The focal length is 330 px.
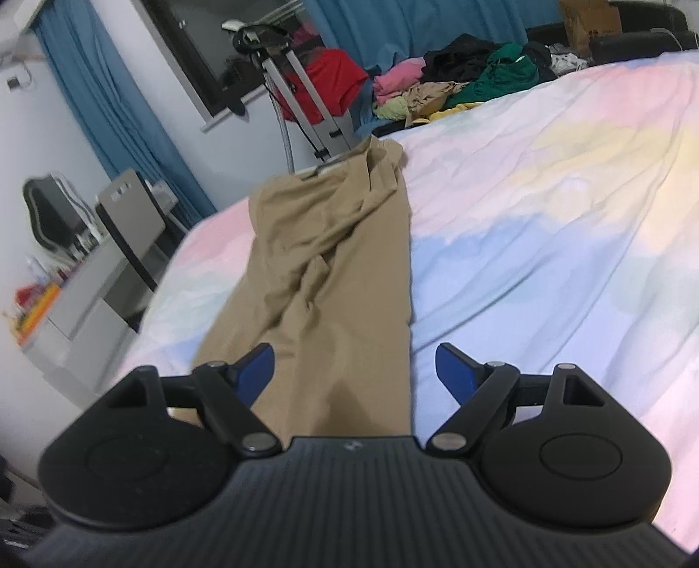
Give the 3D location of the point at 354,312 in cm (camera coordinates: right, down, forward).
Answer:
(-0.2, 3.6, 29.4)

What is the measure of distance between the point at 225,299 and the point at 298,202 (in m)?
0.171

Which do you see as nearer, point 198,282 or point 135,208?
point 198,282

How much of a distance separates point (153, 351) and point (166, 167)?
5.467ft

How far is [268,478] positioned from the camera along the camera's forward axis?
0.048 m

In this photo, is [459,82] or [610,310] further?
[459,82]

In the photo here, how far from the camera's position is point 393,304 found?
0.926 feet

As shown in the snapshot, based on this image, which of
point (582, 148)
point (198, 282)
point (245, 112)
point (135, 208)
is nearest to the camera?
point (582, 148)

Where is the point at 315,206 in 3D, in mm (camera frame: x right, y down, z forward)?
(-58, -94, 455)

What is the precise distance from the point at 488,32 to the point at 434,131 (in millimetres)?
1313

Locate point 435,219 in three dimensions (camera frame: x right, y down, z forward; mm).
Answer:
(91, -60, 358)

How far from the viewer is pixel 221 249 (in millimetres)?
549

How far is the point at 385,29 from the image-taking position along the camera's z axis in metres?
1.229

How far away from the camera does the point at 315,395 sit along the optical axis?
0.784 ft

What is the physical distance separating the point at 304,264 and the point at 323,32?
138.5cm

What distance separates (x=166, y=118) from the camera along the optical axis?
153.5cm

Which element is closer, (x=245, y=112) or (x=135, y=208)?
(x=135, y=208)

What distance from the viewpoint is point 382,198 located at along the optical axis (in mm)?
405

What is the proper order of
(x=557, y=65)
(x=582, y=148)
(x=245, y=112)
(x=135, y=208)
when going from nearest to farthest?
1. (x=582, y=148)
2. (x=557, y=65)
3. (x=135, y=208)
4. (x=245, y=112)

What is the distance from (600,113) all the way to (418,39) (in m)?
1.289

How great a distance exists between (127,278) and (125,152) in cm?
81.7

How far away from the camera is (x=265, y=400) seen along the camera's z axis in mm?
269

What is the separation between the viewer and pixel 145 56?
1.274 m
